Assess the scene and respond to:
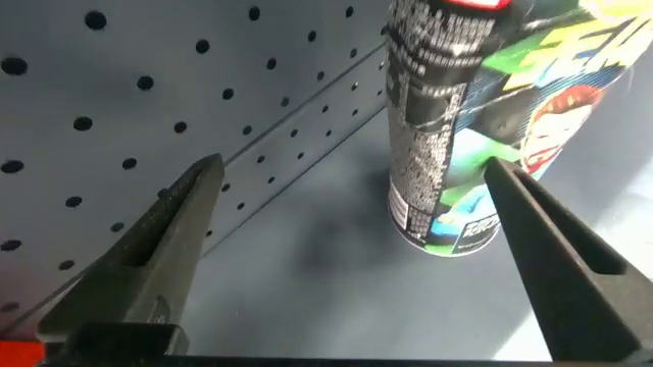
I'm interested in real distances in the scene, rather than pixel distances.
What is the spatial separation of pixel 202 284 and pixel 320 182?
3.78 inches

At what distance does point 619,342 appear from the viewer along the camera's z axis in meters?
0.067

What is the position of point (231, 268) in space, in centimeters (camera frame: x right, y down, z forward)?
(-5.7, 4.8, 20.0)

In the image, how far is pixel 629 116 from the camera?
237 mm

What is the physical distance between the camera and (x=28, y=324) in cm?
14.4

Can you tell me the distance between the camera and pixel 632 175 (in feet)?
0.700

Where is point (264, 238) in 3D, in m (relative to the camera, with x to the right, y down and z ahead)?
(-0.038, 0.031, 0.208)

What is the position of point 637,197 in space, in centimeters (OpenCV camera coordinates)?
(19.3, 0.6, 20.5)

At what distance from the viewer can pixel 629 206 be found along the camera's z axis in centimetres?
20.3

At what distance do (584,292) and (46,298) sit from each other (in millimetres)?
195

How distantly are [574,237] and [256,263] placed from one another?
15.9 centimetres

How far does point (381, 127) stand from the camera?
0.243 meters

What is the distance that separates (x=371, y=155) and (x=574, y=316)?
16.4cm

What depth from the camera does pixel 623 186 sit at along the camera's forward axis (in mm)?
210

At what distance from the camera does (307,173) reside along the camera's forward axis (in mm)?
227

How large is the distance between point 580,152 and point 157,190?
26.1 cm

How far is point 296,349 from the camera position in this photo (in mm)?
176

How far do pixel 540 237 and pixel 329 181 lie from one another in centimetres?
14.4
